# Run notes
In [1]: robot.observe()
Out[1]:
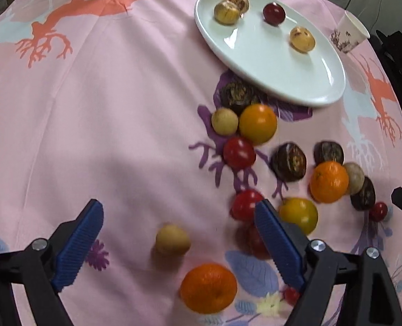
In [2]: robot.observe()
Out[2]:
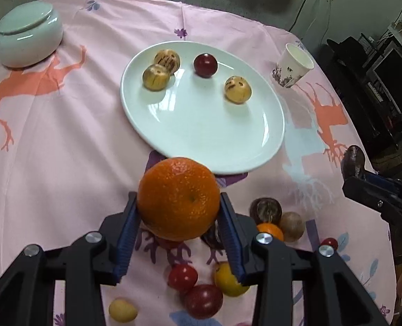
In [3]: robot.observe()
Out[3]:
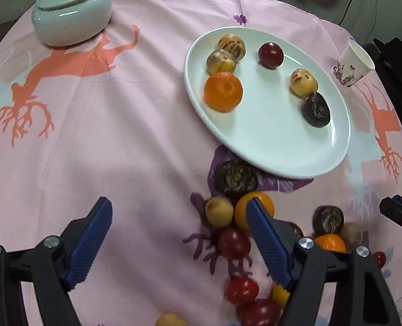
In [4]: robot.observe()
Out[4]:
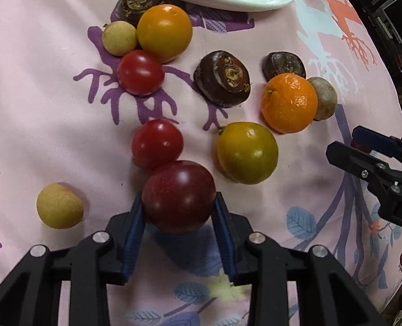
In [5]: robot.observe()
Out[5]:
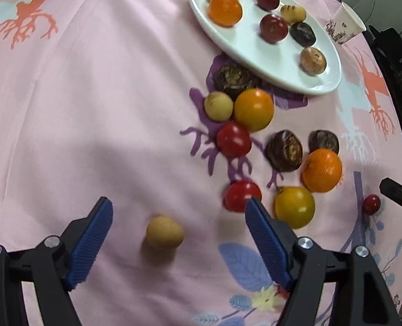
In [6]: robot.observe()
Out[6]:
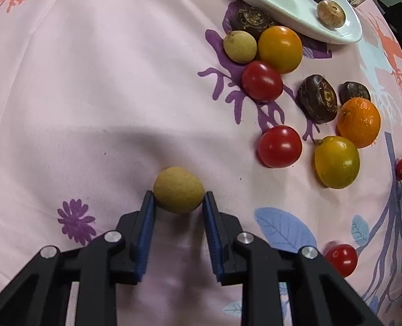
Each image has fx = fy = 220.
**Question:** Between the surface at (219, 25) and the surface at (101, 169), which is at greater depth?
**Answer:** The surface at (219, 25)

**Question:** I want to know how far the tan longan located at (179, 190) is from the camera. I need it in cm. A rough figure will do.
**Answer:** 11 centimeters

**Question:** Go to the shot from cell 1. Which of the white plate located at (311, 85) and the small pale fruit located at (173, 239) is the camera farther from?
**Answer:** The white plate

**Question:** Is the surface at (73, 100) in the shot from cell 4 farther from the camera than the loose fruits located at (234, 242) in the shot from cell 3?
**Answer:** No

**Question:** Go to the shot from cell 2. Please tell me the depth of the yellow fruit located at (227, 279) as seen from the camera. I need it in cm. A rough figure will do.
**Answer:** 20 centimeters

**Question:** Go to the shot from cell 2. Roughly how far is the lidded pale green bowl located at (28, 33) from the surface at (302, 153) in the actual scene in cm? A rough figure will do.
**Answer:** 51 centimeters

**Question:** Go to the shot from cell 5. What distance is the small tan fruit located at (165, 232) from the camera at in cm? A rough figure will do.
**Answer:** 15 centimeters

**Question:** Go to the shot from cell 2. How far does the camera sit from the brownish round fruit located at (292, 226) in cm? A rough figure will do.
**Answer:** 25 centimeters

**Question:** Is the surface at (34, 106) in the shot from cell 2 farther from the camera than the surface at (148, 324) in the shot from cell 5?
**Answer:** Yes

